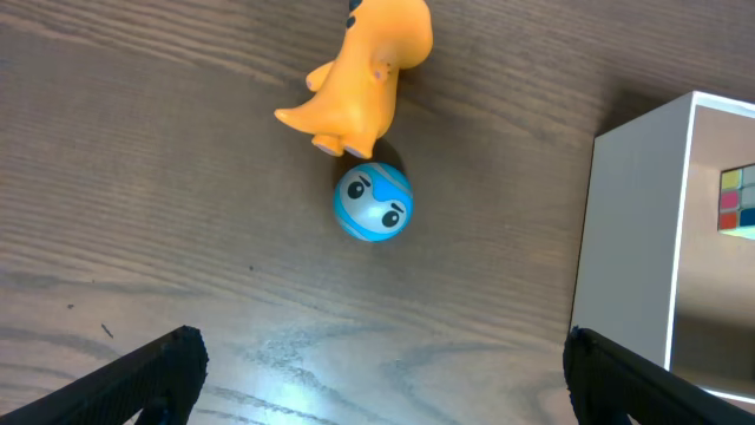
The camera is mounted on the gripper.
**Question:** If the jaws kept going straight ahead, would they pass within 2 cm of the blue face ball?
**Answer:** no

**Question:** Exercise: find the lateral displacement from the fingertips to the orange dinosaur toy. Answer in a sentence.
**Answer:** The lateral shift required before the jaws line up with the orange dinosaur toy is 2.4 cm left.

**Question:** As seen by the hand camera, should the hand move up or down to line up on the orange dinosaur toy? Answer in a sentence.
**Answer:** To face the orange dinosaur toy head-on, the arm should shift in its camera frame up.

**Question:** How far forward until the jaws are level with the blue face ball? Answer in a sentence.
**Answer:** The axial distance from the jaws to the blue face ball is 16.5 cm.

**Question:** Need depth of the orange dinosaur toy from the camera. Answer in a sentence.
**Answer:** The depth of the orange dinosaur toy is 26.8 cm.

